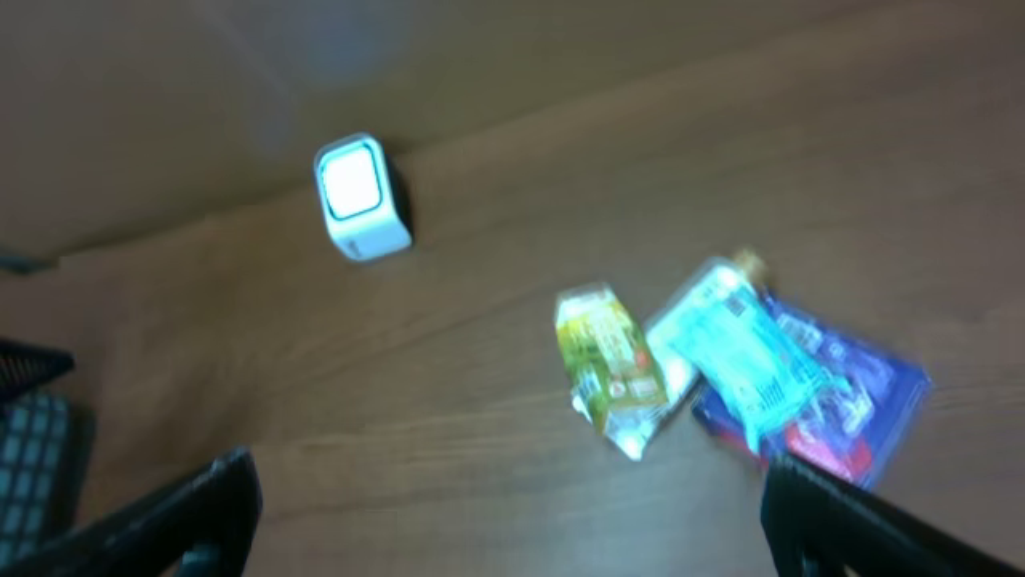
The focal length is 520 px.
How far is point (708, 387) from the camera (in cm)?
43.4
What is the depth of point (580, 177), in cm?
61.7
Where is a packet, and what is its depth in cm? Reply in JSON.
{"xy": [625, 399], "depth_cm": 42.6}
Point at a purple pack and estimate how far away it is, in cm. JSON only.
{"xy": [844, 433], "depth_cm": 37.5}
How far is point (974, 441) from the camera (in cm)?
39.6
